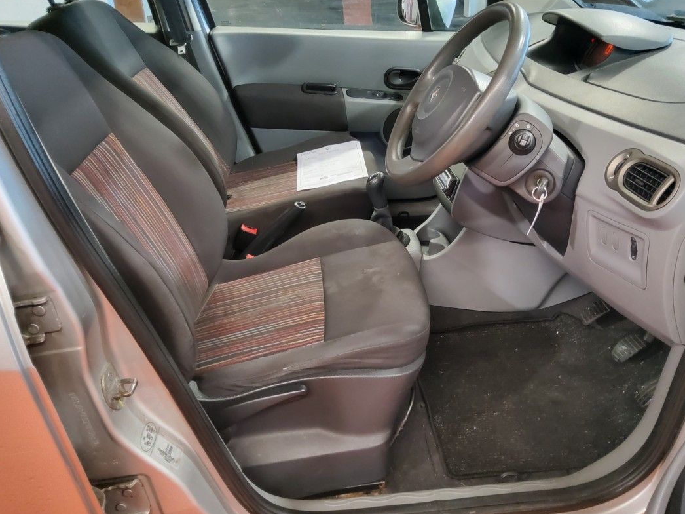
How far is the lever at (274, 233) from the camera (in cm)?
150.5
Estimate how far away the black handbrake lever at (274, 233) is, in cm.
154.3
